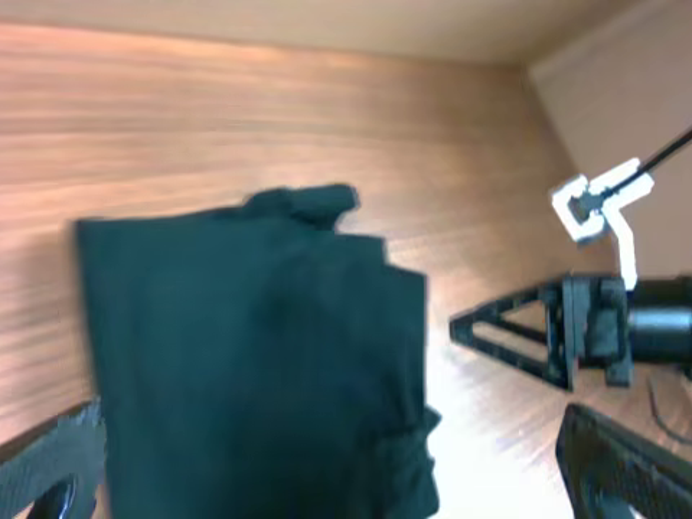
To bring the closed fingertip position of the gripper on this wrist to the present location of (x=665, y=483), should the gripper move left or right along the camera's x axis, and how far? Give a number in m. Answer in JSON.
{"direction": "right", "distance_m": 0.048}

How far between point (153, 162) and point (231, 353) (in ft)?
0.545

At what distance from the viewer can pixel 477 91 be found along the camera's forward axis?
2.327 feet

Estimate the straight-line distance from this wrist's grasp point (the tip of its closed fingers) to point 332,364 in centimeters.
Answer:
28.4

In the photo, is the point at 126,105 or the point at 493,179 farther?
the point at 493,179

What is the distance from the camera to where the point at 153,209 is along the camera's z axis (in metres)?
0.357

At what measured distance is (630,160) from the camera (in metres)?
0.759

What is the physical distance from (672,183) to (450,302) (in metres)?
0.472

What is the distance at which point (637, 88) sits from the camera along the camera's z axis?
0.734 m

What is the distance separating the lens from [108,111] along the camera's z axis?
364 millimetres

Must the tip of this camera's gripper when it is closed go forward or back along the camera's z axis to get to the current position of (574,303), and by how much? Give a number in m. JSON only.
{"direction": "forward", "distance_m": 0.165}

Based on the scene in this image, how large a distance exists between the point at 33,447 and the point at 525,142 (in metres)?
0.777

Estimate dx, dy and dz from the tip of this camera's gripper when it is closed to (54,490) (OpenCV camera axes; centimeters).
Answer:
(-4.8, 0.6, -1.6)

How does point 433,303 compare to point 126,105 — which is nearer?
point 126,105

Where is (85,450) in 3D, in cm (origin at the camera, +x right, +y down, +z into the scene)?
(-4.9, 3.6, 8.7)

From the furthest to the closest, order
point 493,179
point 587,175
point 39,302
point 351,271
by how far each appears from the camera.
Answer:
1. point 587,175
2. point 493,179
3. point 351,271
4. point 39,302

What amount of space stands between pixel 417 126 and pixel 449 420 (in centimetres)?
35.0

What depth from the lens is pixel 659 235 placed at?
29.51 inches

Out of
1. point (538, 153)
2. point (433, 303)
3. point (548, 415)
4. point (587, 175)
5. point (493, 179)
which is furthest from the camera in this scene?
point (587, 175)

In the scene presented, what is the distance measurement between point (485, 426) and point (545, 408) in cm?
11.0

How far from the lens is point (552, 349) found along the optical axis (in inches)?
10.65

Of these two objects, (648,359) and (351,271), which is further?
(351,271)

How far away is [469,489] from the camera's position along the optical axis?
437mm

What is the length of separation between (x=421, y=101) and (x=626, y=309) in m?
0.424

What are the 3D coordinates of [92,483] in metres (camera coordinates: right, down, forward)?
(-0.050, 0.044, 0.090)

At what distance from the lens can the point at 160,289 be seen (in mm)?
323

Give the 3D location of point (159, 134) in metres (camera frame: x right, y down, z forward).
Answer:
(-0.154, -0.103, 0.382)
